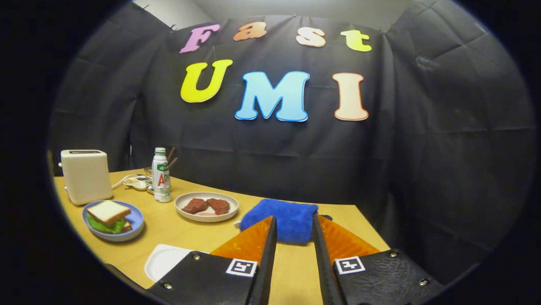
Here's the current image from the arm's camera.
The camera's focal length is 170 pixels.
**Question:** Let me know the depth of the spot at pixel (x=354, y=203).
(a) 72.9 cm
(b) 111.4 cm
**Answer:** (a)

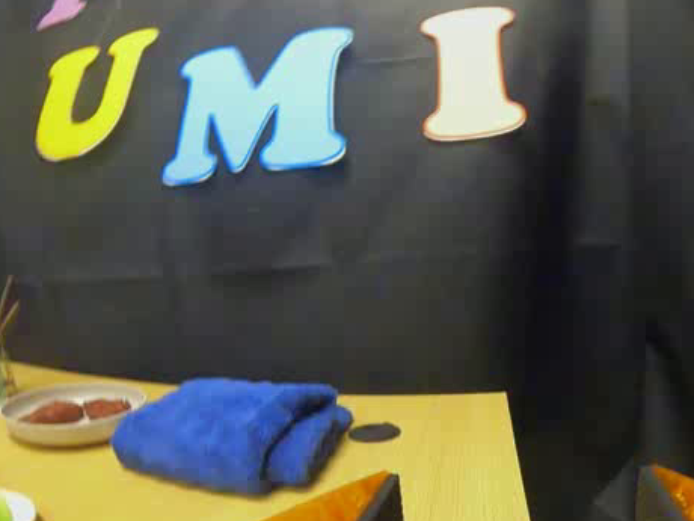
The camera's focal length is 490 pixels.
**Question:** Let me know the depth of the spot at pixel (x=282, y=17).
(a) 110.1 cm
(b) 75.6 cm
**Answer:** (b)

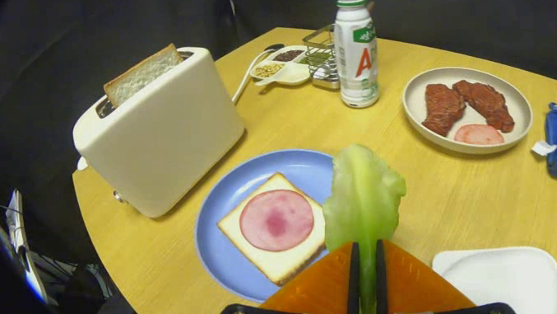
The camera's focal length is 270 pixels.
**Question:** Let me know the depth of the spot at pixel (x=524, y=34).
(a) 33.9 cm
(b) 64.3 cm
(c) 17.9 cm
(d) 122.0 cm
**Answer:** (a)

